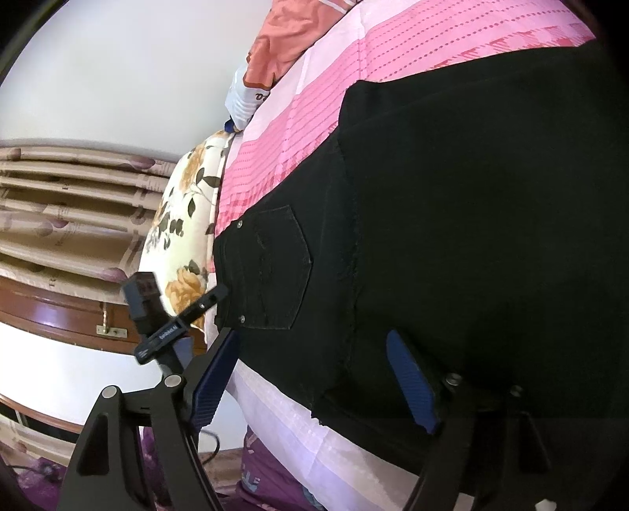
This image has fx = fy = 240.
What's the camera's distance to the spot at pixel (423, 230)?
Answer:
4.2 inches
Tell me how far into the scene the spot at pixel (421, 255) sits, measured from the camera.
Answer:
4.2 inches
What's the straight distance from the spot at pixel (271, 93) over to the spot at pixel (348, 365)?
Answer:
23.1 inches
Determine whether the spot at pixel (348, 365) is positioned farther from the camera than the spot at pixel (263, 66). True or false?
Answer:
false
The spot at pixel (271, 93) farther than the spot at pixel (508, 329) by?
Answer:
15.5 inches
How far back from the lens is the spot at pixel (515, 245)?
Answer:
2.7 inches
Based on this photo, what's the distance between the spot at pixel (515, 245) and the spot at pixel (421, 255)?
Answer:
1.8 inches
